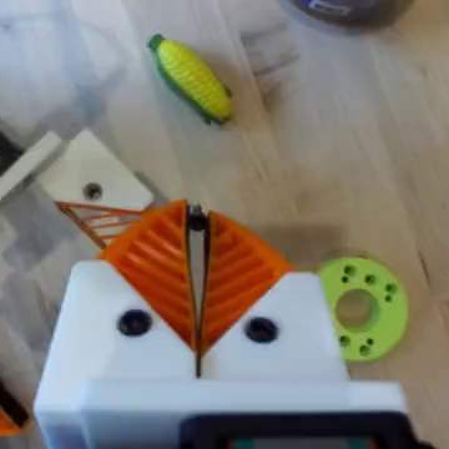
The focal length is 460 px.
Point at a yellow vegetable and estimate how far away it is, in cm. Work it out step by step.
Pixel: (191, 76)
Edges: (151, 38), (230, 117)
Size in the image = sqrt((230 - 151)^2 + (117 - 38)^2) = 112 px
Real size: about 9.9 cm
Depth = focal length * real size / size in the image = 460 * 9.9 / 112 = 40.7 cm
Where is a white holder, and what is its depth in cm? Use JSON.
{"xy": [94, 175], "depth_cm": 25.3}
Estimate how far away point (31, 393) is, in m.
0.419
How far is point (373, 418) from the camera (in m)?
0.103
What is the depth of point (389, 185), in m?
0.421
